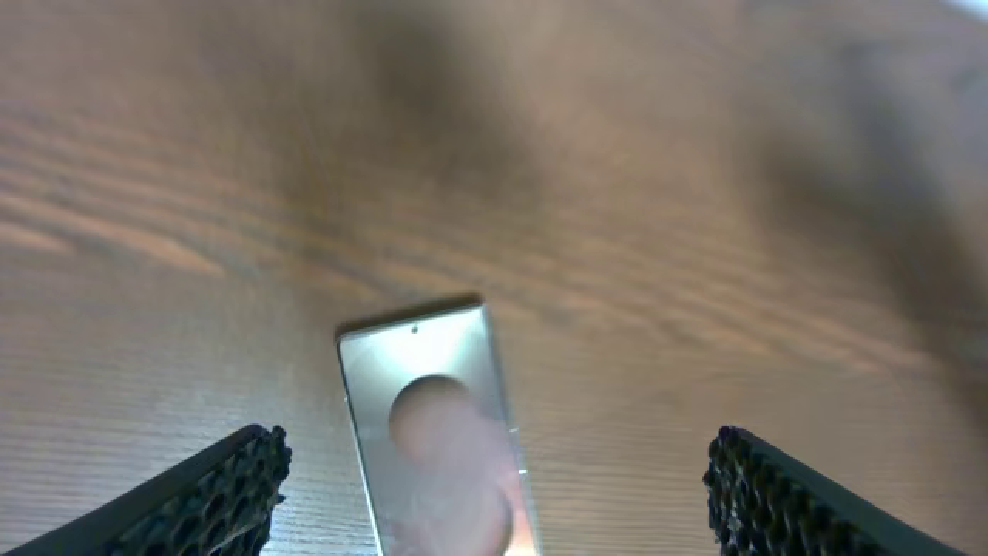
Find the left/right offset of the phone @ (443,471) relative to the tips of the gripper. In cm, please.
left 2.7 cm
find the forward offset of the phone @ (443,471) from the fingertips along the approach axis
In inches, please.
4.3 in
